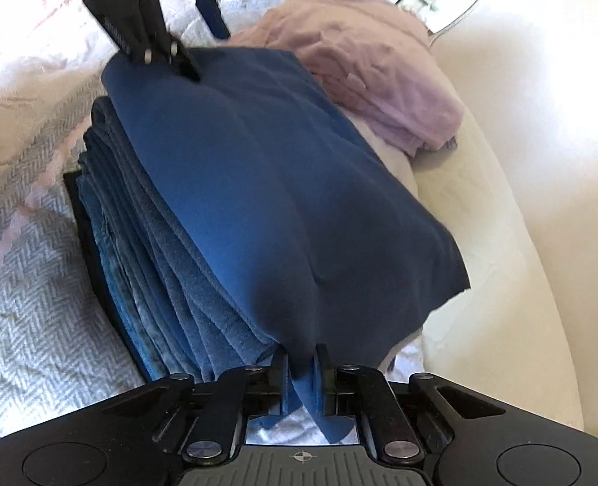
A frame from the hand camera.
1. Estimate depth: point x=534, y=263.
48.0 cm
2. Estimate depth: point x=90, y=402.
21.8 cm
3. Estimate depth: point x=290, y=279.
16.2 cm
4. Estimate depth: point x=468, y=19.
109.8 cm
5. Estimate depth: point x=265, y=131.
23.0 cm
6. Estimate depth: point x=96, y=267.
30.3 cm
